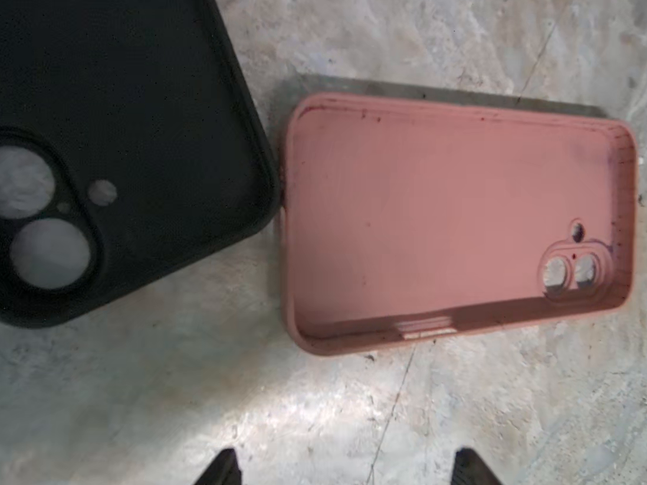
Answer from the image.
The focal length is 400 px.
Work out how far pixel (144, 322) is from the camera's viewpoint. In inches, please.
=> approximately 4.5 in
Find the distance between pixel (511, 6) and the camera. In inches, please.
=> approximately 5.6 in
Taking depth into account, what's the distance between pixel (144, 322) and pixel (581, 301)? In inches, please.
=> approximately 6.6 in
